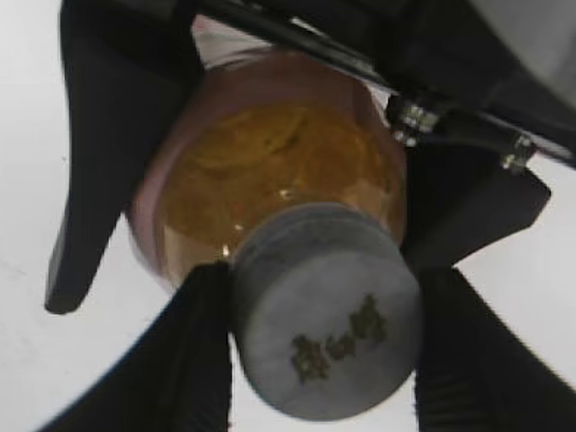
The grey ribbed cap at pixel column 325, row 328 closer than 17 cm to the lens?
Yep
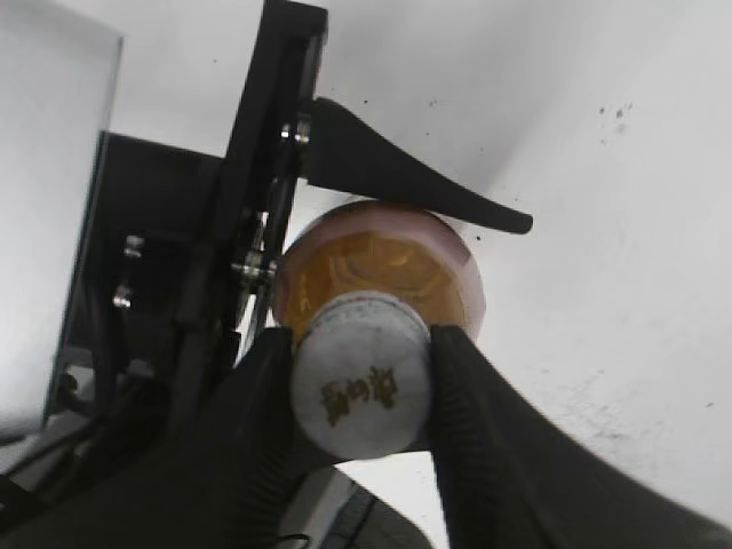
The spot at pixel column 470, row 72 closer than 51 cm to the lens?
Yep
